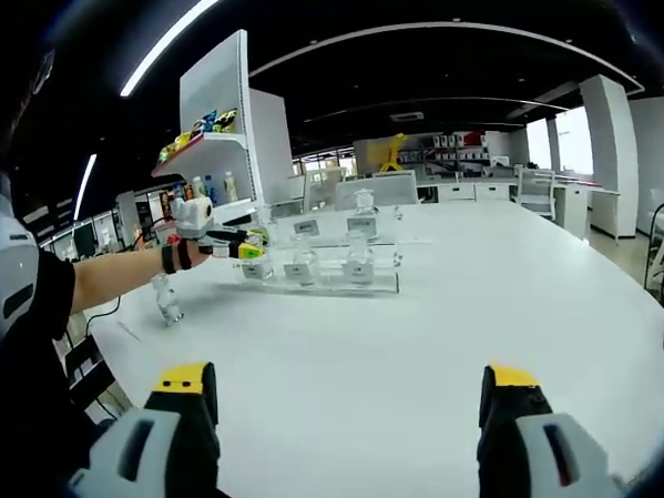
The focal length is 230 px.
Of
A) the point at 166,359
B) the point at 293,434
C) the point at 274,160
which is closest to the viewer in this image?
the point at 293,434

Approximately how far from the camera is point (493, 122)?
14.204 feet

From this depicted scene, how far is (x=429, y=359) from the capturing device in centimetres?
20.7

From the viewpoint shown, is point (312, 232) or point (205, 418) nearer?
point (205, 418)

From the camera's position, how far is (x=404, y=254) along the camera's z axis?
0.505 m

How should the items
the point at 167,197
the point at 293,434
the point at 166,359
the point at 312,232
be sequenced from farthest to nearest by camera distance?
the point at 167,197, the point at 312,232, the point at 166,359, the point at 293,434

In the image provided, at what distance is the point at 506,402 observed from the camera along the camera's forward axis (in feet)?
0.179

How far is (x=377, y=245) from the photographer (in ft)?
1.235

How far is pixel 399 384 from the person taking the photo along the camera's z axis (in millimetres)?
188

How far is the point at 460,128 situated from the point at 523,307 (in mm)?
6482

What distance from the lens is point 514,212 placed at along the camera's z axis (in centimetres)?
70.6

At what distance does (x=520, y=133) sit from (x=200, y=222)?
7273mm

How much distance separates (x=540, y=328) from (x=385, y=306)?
22.3cm

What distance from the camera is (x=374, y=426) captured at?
0.490ft

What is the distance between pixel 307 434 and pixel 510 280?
36.9cm

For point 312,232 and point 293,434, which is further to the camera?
point 312,232

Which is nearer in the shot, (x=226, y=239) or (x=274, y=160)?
(x=226, y=239)

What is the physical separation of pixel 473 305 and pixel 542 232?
0.467 metres

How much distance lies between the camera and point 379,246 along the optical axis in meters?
0.376

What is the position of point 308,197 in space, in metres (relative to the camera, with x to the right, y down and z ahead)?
(-0.168, -0.365, 1.643)

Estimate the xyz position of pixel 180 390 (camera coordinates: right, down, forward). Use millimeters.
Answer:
(-62, 55, 66)

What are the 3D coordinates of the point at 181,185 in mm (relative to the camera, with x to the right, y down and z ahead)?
(-849, -356, 1079)

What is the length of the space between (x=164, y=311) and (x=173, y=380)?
1.260 ft
